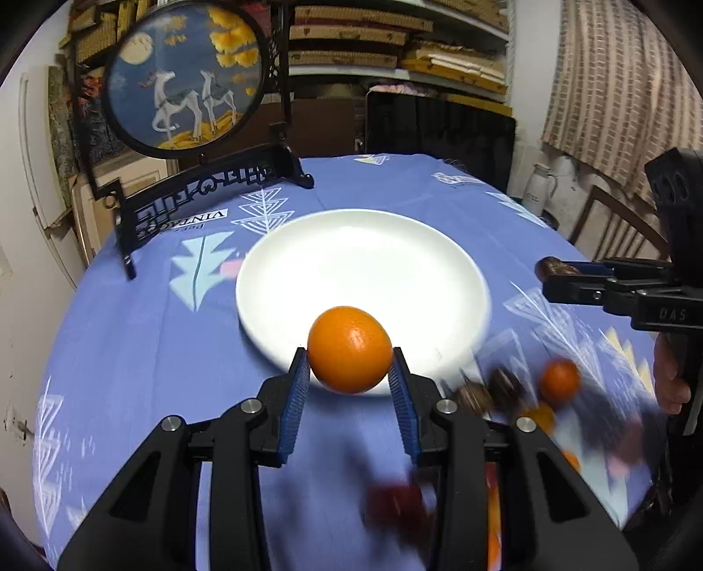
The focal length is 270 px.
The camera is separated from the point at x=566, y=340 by 24.2 cm.
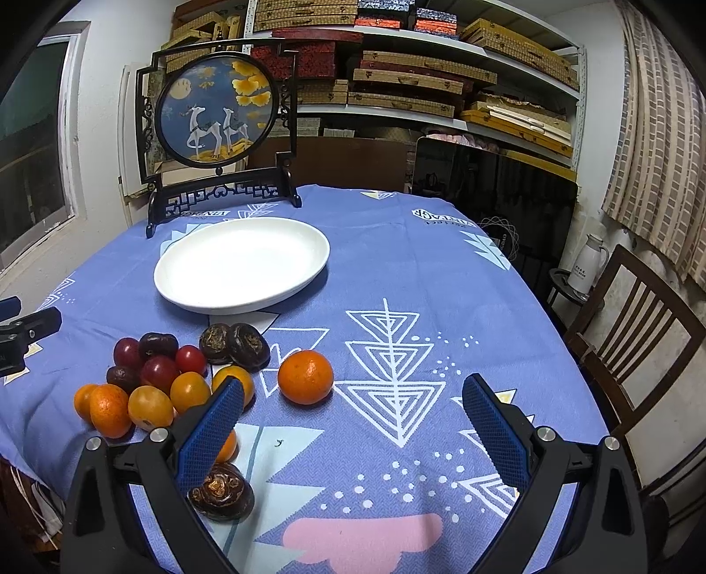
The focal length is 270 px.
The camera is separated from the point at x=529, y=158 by 106.8 cm.
